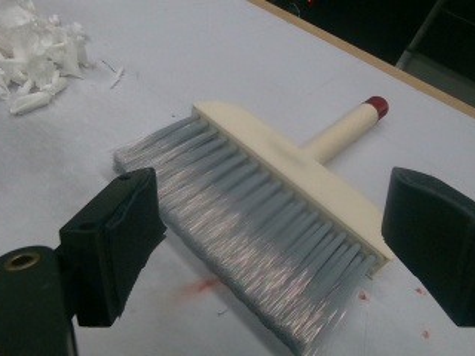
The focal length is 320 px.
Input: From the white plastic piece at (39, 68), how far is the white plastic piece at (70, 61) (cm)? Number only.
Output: 2.4
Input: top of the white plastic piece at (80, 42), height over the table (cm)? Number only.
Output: 2.1
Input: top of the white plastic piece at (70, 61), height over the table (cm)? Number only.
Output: 2.1
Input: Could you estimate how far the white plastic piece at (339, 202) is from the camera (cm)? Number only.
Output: 19.5
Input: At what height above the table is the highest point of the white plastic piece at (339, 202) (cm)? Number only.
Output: 2.3
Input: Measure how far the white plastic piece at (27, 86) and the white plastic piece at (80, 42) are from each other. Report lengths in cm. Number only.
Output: 5.5
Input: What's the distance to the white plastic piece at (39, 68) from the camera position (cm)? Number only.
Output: 23.1
